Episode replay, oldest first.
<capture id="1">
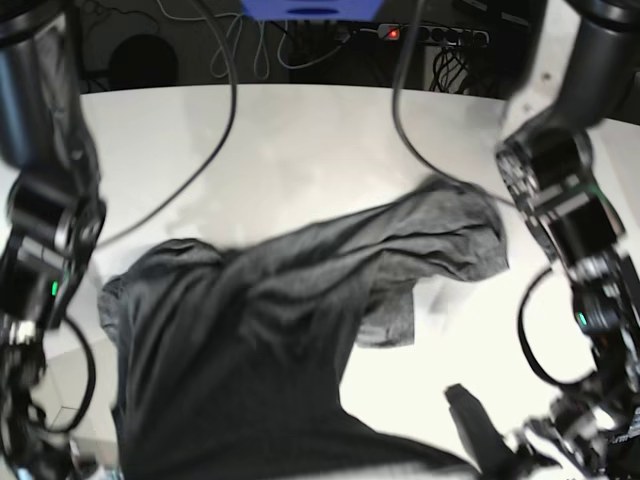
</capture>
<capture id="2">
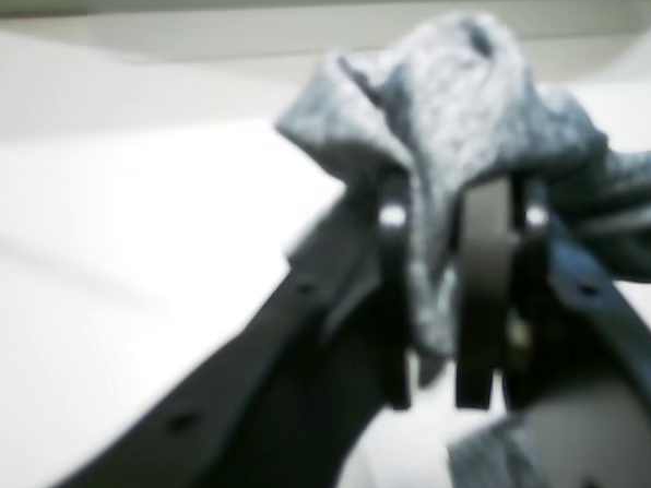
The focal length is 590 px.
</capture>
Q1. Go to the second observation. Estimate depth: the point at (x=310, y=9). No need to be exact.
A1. Looks like 57 cm.

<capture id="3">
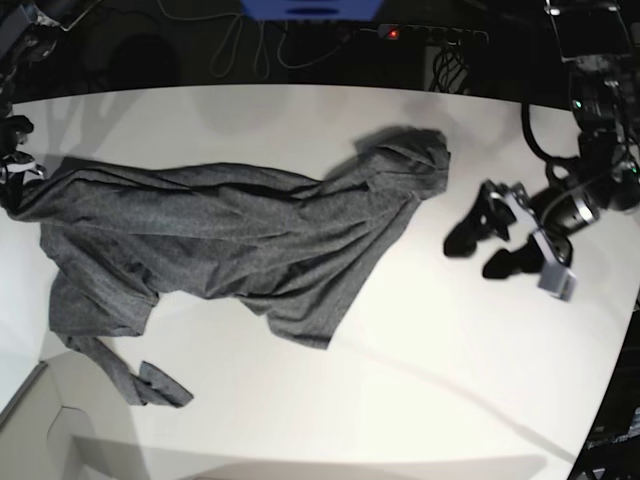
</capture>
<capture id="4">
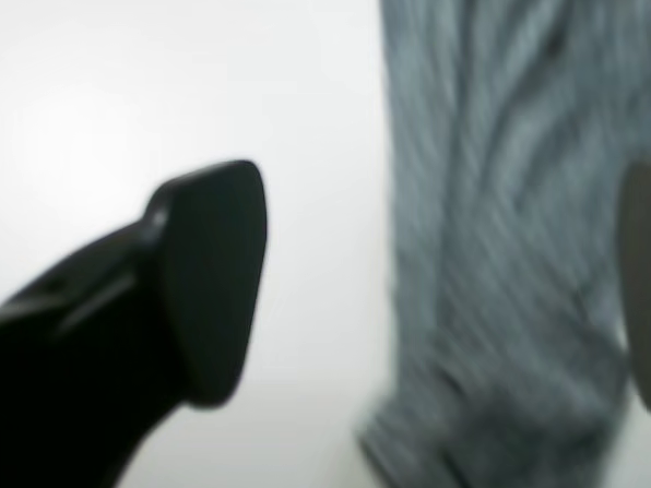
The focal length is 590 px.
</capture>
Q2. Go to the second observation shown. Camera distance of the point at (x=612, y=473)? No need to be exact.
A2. Approximately 7 cm.

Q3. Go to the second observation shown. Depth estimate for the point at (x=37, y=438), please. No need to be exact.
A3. It's about 38 cm away.

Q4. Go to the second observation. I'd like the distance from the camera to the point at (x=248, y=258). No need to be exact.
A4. The camera is 44 cm from the point at (x=248, y=258).

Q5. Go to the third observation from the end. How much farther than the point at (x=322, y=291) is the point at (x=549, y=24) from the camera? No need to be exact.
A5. By about 50 cm.

